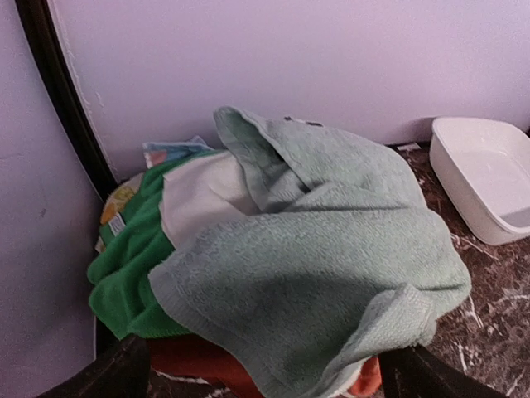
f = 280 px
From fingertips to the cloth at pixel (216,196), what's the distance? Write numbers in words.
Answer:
Thirteen centimetres.
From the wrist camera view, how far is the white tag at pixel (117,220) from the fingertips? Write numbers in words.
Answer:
Thirty-two centimetres.
